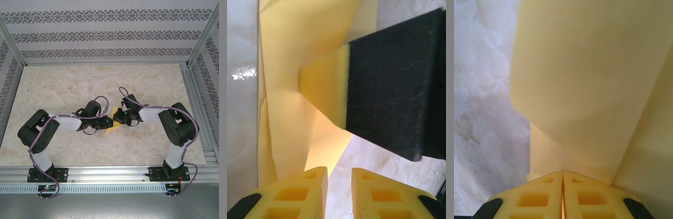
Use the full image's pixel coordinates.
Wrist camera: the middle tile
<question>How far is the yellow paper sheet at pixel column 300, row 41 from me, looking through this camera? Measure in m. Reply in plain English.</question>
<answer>Depth: 0.101 meters.</answer>
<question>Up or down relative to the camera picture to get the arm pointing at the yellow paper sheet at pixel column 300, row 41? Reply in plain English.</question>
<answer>It has to go up to point at the yellow paper sheet at pixel column 300, row 41.</answer>
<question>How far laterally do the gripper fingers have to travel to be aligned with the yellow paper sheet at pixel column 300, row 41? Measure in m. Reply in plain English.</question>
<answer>Just about 0.023 meters to the left.</answer>
